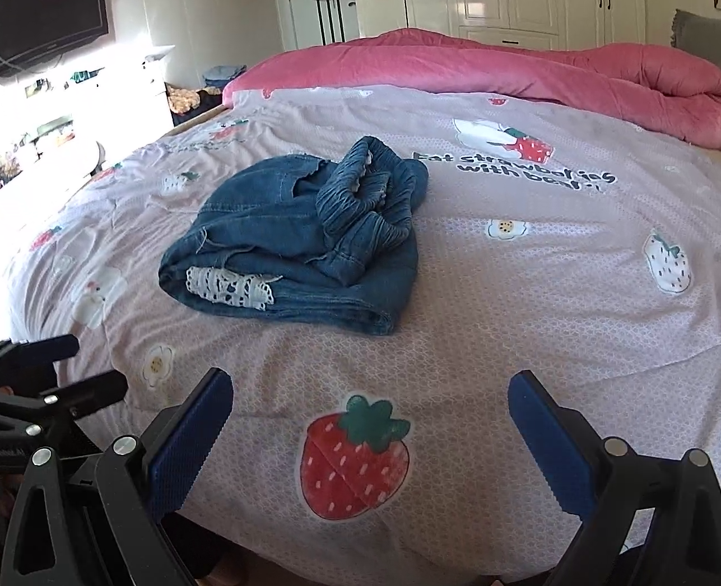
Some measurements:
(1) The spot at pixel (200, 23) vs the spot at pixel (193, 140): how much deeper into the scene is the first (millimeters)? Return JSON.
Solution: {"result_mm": 1077}
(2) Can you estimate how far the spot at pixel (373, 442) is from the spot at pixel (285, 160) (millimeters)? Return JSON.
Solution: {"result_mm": 249}
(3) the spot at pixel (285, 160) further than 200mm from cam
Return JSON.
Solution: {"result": true}
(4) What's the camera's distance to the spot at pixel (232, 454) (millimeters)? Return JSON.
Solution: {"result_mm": 166}
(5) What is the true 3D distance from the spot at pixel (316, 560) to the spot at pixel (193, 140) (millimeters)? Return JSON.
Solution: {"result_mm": 771}
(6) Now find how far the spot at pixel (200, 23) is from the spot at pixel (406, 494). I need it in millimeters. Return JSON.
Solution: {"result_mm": 2838}
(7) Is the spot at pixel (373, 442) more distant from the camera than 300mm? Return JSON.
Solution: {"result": false}
